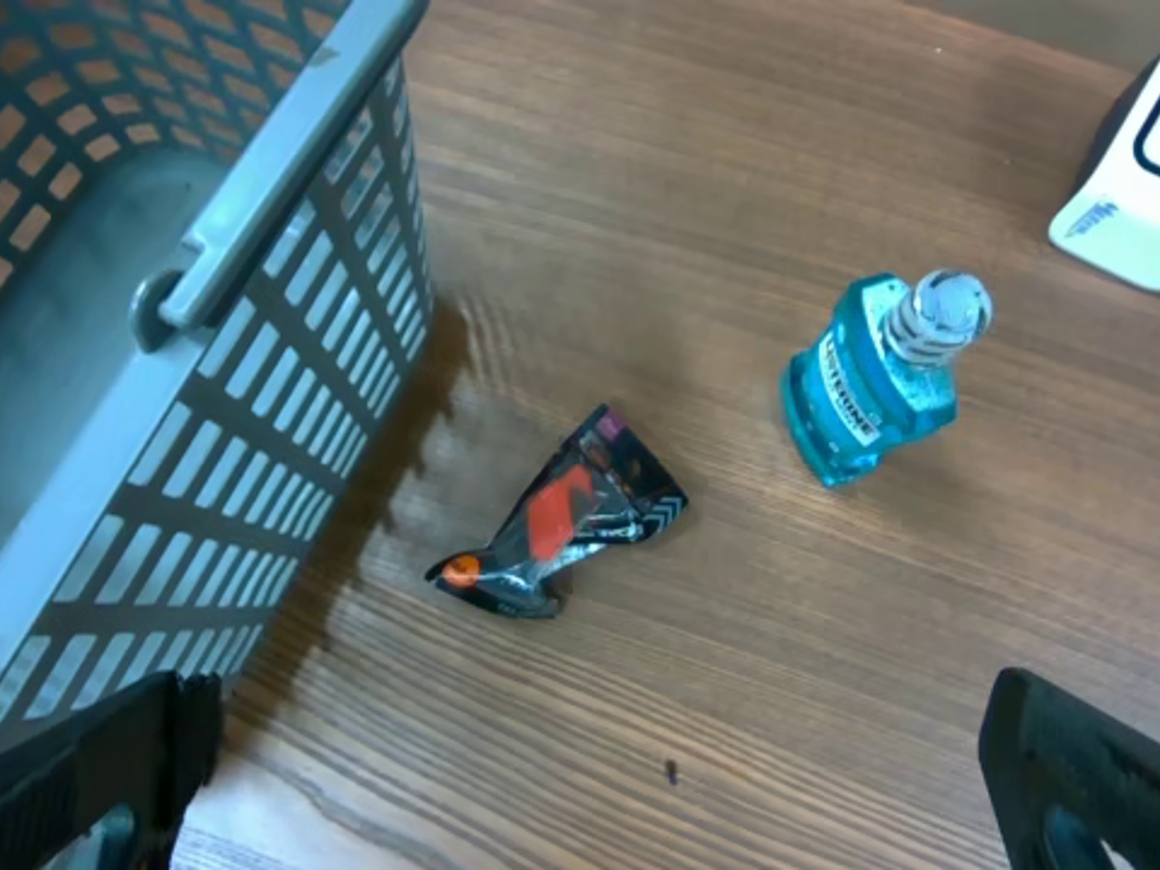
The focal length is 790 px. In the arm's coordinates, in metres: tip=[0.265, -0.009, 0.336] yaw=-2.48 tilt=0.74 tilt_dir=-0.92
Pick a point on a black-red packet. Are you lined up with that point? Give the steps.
Black-red packet: at (605, 499)
Going straight down, the gripper lands at: (580, 677)
Offset right in the image ≈ 0.012 m
Offset up in the image ≈ 0.096 m
Image right, in the arm's axes = (cos(yaw), sin(yaw)) = (cos(-2.48), sin(-2.48)) = (-0.789, -0.614)
Image up, in the arm's axes = (-sin(yaw), cos(yaw)) = (0.614, -0.789)
Move = offset right × image right + offset up × image up = 0.012 × (-0.789, -0.614) + 0.096 × (0.614, -0.789) = (0.049, -0.083) m
Target = tip + move = (0.265, -0.009) + (0.049, -0.083) = (0.314, -0.092) m
Length of the move = √(0.049² + (-0.083)²) = 0.096 m
Lined up (within 0.02 m)? 0.096 ≥ 0.02, so no
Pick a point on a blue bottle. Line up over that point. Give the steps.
Blue bottle: at (868, 385)
Going straight down, the gripper lands at: (580, 677)
Offset right in the image ≈ 0.128 m
Offset up in the image ≈ 0.129 m
Image right, in the arm's axes = (cos(yaw), sin(yaw)) = (cos(-2.48), sin(-2.48)) = (-0.789, -0.614)
Image up, in the arm's axes = (-sin(yaw), cos(yaw)) = (0.614, -0.789)
Move = offset right × image right + offset up × image up = 0.128 × (-0.789, -0.614) + 0.129 × (0.614, -0.789) = (-0.022, -0.180) m
Target = tip + move = (0.265, -0.009) + (-0.022, -0.180) = (0.243, -0.189) m
Length of the move = √((-0.022)² + (-0.180)²) = 0.181 m
Lined up already (within 0.02 m)? 0.181 ≥ 0.02, so no
